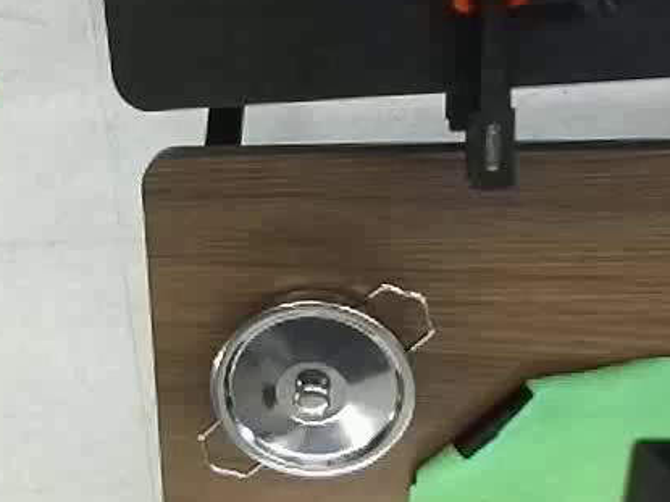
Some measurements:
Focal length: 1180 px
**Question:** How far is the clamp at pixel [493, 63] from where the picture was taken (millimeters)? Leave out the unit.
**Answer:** 522

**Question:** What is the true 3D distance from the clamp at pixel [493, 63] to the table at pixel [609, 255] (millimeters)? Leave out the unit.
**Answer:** 129

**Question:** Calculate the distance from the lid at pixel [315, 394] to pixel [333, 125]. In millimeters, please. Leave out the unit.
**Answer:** 360

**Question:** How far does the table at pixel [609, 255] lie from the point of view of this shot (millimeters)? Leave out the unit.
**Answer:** 600

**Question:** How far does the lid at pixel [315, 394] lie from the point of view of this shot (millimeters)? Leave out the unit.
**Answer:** 619

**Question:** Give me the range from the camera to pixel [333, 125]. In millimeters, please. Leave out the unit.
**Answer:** 936

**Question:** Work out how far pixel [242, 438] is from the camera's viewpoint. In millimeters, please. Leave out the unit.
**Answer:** 630

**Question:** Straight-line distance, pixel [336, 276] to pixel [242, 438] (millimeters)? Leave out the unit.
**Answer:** 100

